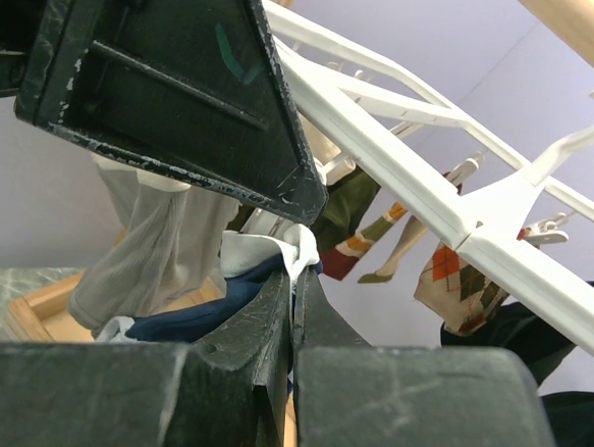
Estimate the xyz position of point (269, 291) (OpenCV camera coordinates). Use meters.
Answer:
(-0.008, 0.019, 0.114)

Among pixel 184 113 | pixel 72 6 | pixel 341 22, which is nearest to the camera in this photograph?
pixel 72 6

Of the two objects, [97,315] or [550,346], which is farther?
[550,346]

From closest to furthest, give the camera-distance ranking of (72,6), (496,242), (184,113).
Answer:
(72,6), (184,113), (496,242)

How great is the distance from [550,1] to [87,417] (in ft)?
0.912

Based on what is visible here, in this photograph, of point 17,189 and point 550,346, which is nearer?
point 550,346

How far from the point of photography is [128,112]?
4.21 inches

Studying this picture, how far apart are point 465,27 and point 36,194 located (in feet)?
1.869

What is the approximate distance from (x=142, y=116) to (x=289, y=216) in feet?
0.172

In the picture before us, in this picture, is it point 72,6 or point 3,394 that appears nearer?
point 3,394

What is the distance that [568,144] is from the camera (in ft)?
0.736

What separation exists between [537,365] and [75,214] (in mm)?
557

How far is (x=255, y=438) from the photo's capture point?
65 mm

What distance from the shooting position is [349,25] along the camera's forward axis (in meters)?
0.441

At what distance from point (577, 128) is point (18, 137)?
2.189 ft

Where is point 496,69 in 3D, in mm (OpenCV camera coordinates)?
(301, -231, 591)

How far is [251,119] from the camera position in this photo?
0.115 meters

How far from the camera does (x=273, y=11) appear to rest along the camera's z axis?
22.1cm

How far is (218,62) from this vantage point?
0.107 meters

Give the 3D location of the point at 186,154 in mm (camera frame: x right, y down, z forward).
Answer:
(-31, -20, 115)

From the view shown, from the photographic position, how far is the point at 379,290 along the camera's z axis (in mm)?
738

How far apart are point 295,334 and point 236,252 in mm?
73

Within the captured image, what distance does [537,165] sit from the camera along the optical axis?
237 mm
